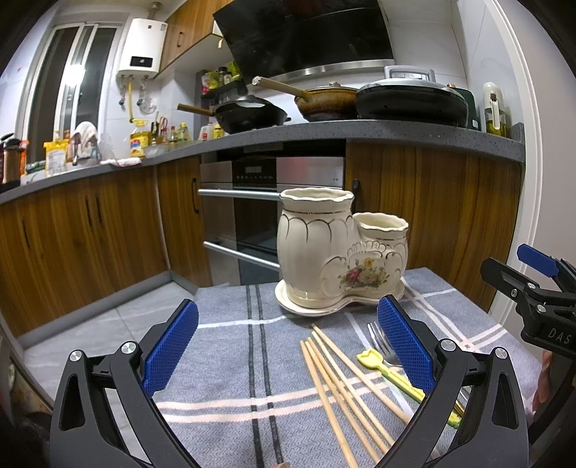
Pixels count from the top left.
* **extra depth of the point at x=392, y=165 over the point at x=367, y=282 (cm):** 18
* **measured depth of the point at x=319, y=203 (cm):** 21
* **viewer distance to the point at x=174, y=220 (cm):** 104
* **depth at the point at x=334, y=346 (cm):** 22
